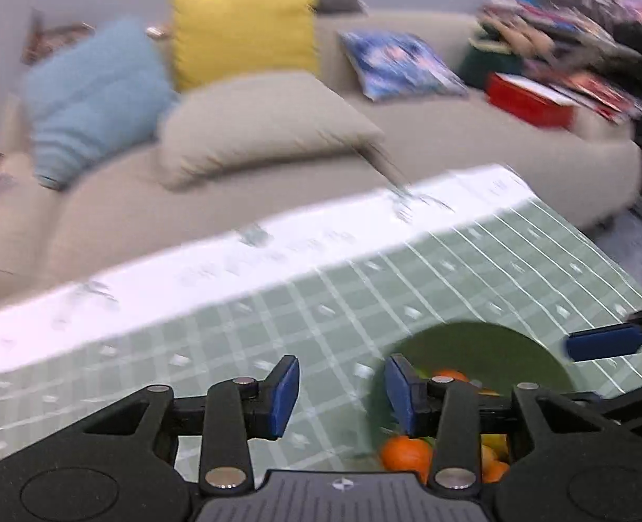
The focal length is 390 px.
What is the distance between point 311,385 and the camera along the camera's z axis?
40.4 cm

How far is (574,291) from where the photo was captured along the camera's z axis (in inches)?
18.79

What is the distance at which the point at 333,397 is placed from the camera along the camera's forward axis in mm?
391

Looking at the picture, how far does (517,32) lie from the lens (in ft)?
3.370

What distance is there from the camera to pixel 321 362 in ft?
1.400

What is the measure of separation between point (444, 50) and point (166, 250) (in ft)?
4.090

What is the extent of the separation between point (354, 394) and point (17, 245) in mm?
715

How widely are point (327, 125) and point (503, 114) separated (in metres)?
0.594

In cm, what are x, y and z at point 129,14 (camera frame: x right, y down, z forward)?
(-66.5, -84.0, 102.1)

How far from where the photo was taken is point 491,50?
1079 millimetres

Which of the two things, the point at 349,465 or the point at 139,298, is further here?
the point at 139,298

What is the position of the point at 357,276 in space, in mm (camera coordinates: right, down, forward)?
(50, 21, 532)

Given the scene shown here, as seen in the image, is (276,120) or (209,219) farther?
(276,120)

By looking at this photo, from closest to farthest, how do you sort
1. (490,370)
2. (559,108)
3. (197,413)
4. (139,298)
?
(197,413), (490,370), (139,298), (559,108)

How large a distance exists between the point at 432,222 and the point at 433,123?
1.470ft

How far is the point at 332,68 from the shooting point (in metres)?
1.181

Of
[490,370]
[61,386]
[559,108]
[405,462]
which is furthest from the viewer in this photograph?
[559,108]

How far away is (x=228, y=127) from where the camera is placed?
2.472 ft

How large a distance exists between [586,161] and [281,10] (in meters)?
1.001

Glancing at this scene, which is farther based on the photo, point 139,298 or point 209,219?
point 209,219

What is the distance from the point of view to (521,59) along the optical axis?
110.1 cm

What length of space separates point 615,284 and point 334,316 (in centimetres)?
43.8

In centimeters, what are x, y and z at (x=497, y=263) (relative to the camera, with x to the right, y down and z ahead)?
(25.9, 0.2, 53.5)
